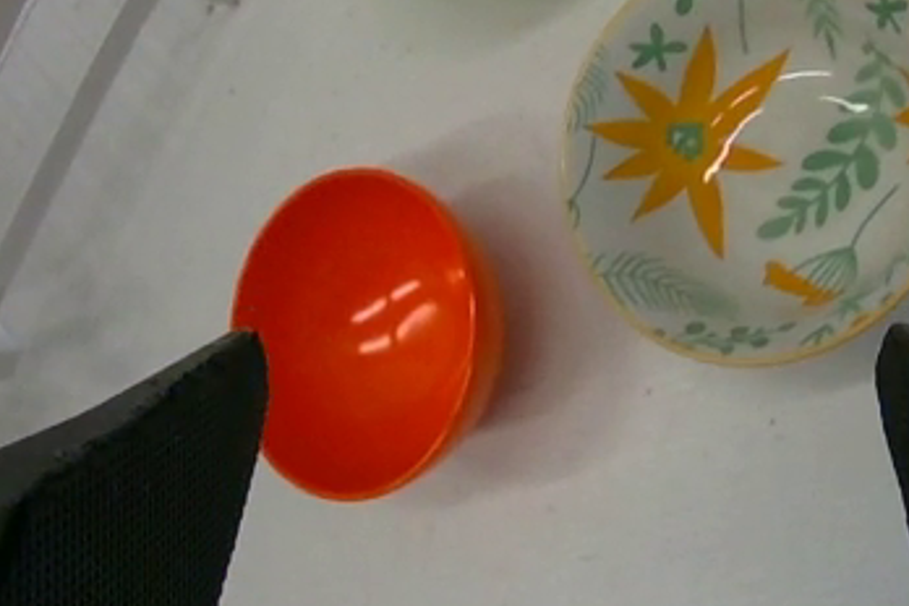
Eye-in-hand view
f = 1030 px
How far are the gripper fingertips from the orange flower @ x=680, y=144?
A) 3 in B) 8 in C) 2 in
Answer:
B) 8 in
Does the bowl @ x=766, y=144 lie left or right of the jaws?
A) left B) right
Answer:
B) right
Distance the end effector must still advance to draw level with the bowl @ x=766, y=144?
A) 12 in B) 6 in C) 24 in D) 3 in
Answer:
B) 6 in
